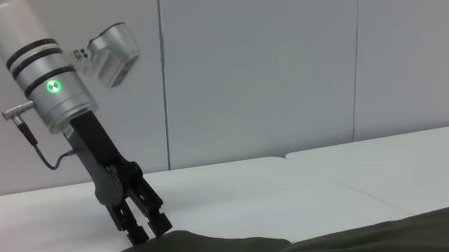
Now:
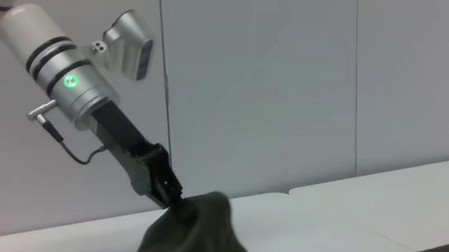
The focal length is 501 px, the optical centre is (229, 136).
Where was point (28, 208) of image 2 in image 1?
[22, 168]
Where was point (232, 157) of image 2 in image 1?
[229, 121]
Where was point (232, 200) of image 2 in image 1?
[228, 163]
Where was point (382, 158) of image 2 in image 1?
[380, 124]
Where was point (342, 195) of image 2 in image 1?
[339, 159]
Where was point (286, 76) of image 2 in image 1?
[285, 38]
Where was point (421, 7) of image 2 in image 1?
out of view
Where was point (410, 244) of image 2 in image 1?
[405, 208]
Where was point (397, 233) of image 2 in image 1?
[393, 197]
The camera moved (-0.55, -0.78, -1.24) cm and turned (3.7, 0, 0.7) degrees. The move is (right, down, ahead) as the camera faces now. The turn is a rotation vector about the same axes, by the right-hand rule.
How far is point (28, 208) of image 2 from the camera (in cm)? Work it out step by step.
In image 1: (22, 168)
Lens distortion: small
Corrected for the turn = (22, 168) rotated by (-3.7, 0, -0.7) degrees = (21, 203)
Disparity in x = 21 - 28 = -7 px, too small to triangulate
Depth ~ 78.3 cm
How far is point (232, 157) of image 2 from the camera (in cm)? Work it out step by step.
In image 1: (229, 121)
Lens distortion: small
Corrected for the turn = (229, 121) rotated by (-3.7, 0, -0.7) degrees = (229, 153)
Disparity in y = 153 - 157 = -4 px, too small to triangulate
Depth ~ 91.6 cm
